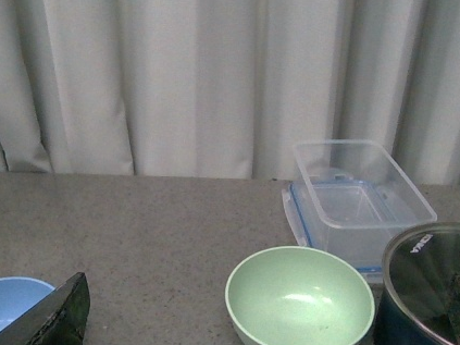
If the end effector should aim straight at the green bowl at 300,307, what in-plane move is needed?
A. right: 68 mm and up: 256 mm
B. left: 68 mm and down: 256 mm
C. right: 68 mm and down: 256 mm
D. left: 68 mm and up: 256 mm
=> C
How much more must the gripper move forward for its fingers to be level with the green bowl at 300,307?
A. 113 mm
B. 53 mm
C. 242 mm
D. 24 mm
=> C
